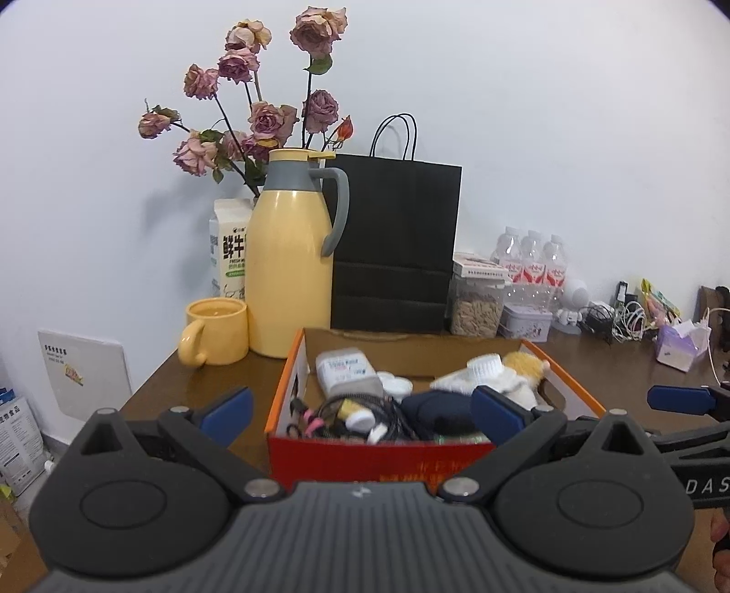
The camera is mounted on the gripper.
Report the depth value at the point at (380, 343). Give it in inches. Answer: Roughly 18.0in.
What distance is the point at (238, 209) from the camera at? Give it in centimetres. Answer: Estimated at 55.0cm.
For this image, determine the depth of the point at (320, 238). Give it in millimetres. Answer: Somewhere near 479mm.
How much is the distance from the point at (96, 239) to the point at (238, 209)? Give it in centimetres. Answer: That's roughly 51.1cm.
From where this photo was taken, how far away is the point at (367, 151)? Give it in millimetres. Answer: The depth is 665mm.
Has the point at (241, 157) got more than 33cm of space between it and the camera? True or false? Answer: True.
